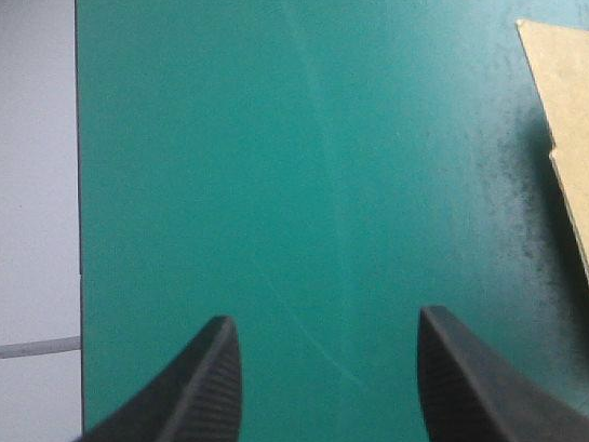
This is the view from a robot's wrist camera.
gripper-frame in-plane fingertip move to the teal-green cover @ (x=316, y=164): left by 2 millimetres; down by 22 millimetres
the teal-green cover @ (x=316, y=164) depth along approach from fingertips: 232 millimetres
